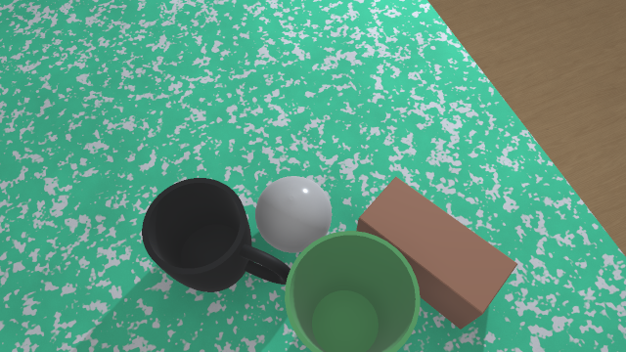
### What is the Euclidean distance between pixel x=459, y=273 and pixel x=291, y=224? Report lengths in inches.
5.1 inches

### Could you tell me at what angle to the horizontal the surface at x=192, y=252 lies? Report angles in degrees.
0°

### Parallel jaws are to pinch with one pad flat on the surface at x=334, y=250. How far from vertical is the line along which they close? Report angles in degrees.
82°

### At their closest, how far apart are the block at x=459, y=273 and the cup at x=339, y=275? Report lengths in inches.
0.8 inches

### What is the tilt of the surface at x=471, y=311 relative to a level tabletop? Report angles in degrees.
89°

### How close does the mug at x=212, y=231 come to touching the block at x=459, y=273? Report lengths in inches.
2.5 inches

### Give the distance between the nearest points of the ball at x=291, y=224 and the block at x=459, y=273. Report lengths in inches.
0.9 inches

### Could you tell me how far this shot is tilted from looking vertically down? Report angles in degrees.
27°

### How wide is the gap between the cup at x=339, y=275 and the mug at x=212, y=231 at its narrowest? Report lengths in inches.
0.5 inches

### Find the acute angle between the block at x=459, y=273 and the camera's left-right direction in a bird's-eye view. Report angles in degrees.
41°

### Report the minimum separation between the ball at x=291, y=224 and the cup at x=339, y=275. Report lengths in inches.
1.1 inches

